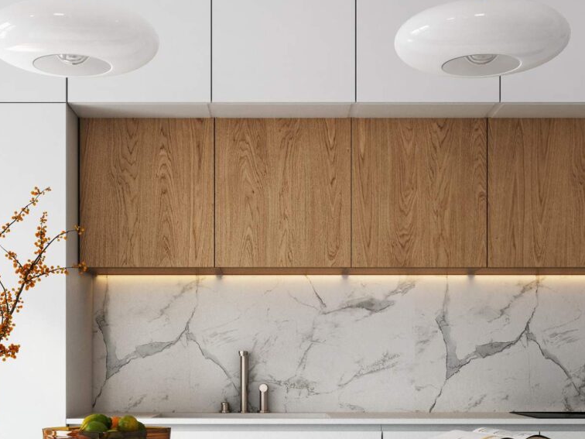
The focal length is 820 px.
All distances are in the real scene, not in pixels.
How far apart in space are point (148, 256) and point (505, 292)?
1.63 metres

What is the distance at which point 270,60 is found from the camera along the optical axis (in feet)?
10.9

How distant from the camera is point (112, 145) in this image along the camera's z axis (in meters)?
3.47

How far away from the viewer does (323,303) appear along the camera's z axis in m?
3.78

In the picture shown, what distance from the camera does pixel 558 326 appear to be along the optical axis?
378cm

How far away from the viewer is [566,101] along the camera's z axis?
10.9 ft

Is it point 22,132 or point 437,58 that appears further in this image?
point 22,132

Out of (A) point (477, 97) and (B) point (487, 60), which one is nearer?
(B) point (487, 60)

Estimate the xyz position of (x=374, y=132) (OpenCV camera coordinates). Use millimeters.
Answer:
(350, -372, 3502)

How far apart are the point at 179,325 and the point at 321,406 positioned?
744 millimetres

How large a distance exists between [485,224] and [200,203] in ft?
3.95

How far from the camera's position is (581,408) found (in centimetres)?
375

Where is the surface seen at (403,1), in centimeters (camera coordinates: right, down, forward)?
(45, -89, 335)

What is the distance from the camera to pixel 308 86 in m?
3.31

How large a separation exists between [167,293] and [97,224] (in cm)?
53

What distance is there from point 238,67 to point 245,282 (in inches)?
40.2

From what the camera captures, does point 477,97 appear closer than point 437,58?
No

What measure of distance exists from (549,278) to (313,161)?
4.11 ft

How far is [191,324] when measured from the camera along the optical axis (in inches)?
148

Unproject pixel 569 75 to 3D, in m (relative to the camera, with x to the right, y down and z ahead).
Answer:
(1.12, -0.58, 3.36)

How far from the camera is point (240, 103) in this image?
130 inches
